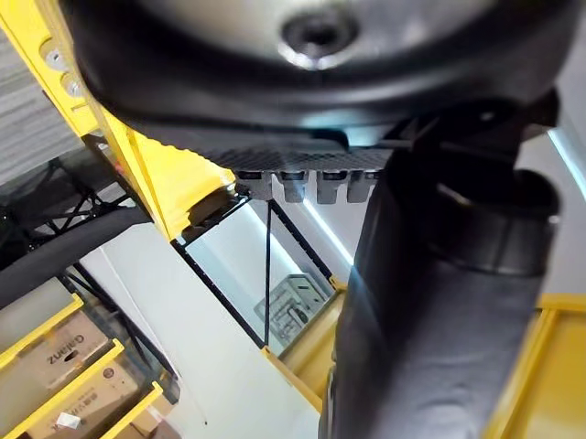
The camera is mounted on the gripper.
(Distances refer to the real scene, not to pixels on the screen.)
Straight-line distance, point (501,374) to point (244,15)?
Estimated: 0.074 metres.
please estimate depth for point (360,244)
I'd say 0.065 metres.
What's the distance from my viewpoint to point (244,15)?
0.039 metres or so.
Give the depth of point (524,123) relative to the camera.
About 0.048 metres from the camera.
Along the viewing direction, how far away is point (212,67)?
Maybe 0.043 metres.
